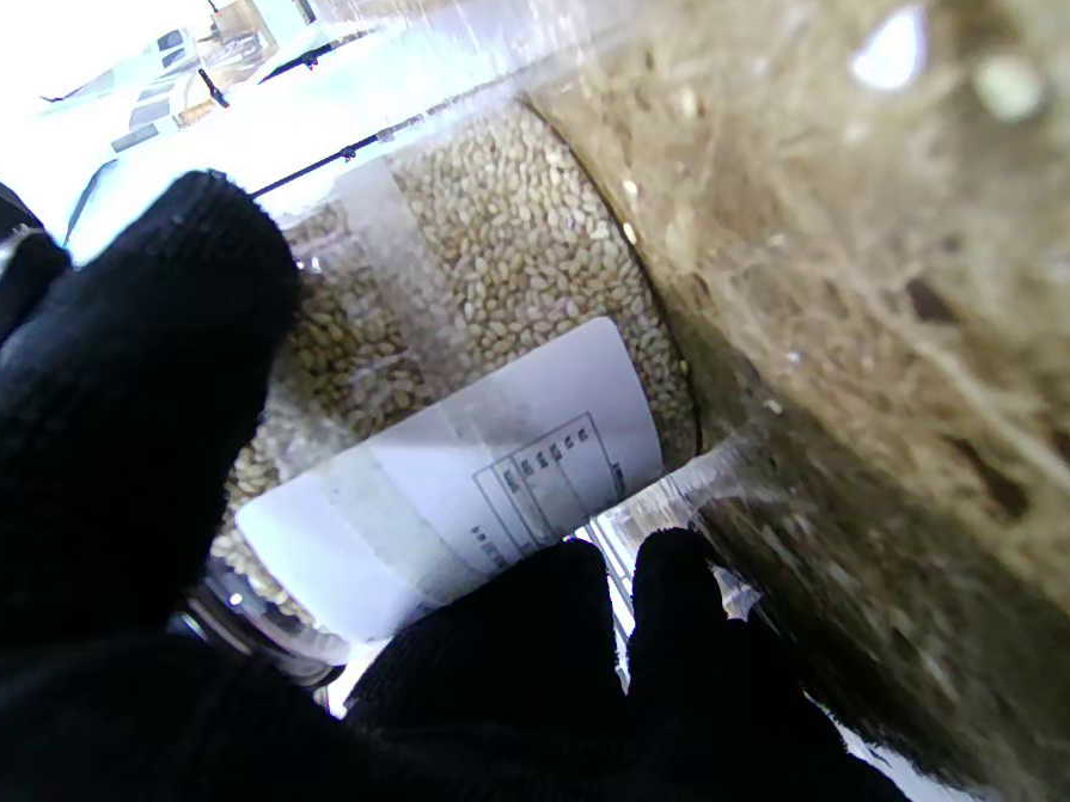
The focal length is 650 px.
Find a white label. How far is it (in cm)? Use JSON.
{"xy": [476, 481], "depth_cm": 9.6}
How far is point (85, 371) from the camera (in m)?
0.061
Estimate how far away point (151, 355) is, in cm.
6.5
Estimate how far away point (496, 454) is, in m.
0.097
